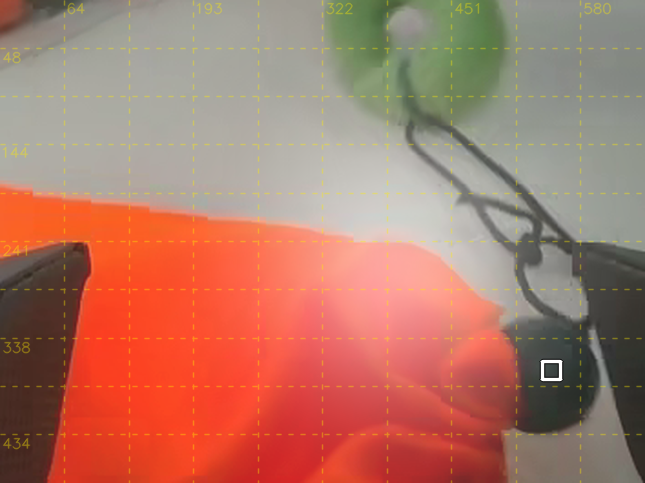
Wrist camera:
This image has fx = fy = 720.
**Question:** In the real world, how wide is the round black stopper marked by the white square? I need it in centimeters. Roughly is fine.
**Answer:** 1

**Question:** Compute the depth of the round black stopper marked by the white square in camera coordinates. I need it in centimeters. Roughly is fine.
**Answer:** 9

